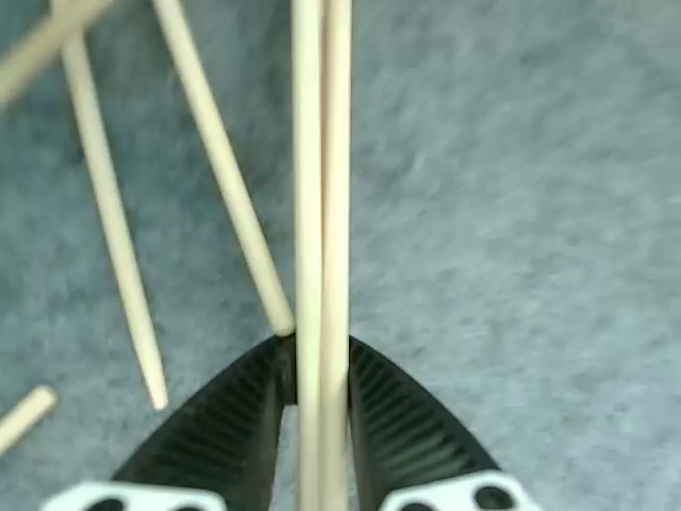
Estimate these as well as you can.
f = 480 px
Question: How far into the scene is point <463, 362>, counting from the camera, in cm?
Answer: 15.0 cm.

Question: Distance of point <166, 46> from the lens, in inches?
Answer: 5.1 in.

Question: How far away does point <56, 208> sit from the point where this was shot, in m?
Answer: 0.128 m.

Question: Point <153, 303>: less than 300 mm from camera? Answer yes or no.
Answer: Yes.

